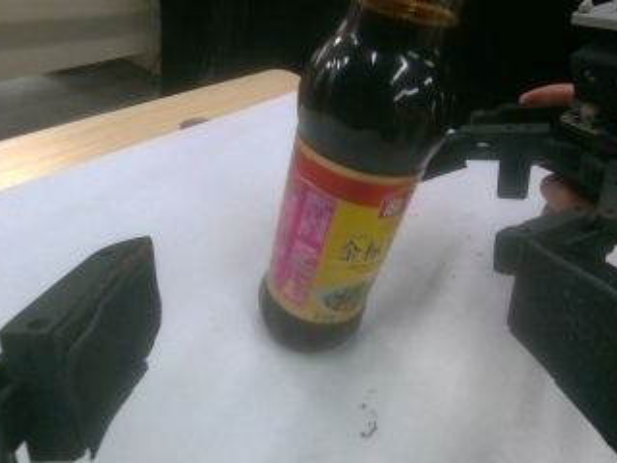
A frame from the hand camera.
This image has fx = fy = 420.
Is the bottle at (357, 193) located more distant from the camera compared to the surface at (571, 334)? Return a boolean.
True
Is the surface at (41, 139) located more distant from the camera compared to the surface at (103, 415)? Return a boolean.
True
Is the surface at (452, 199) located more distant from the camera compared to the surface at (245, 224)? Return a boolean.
True
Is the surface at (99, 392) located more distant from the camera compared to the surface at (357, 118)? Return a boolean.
False
